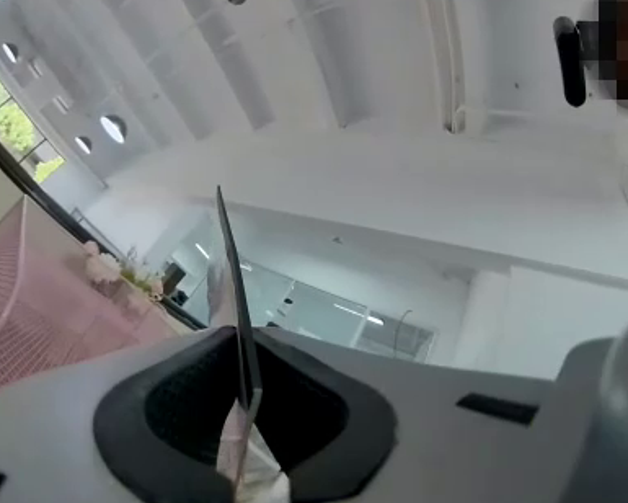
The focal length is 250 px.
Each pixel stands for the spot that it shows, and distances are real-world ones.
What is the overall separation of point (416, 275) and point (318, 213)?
7.129ft

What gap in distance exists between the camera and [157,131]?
3871 mm

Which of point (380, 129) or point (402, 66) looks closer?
point (402, 66)

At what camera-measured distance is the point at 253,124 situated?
331.7cm

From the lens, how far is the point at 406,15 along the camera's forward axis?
1540mm

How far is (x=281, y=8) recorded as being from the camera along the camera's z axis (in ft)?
5.585

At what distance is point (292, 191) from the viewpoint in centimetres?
232.4

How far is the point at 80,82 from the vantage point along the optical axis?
2811mm

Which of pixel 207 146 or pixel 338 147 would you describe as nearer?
pixel 338 147

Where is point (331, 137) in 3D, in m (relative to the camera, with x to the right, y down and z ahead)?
(0.250, -1.265, 2.670)

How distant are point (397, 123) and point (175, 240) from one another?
3.212m

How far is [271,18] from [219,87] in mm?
1377

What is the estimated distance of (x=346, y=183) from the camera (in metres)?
2.174

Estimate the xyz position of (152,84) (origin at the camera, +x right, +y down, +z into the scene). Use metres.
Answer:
(-2.605, -2.833, 2.942)

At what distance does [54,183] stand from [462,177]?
7014 mm

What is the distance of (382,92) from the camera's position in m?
2.296
